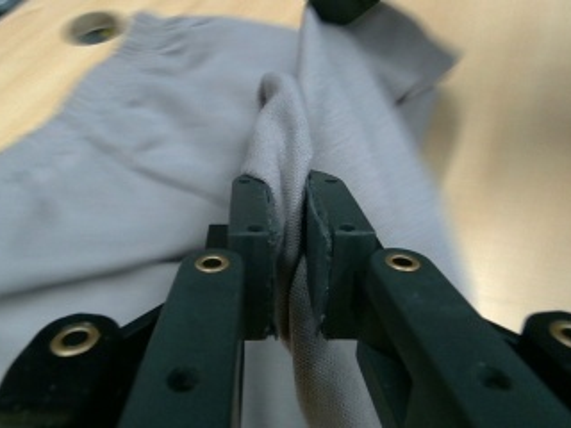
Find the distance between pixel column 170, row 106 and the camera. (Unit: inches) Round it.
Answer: 11 in.
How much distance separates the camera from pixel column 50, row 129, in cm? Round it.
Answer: 26 cm.
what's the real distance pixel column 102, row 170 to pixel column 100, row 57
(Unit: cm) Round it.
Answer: 13 cm.
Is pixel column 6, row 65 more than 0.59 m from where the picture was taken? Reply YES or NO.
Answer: NO.
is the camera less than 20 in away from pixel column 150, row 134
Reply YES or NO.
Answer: YES.
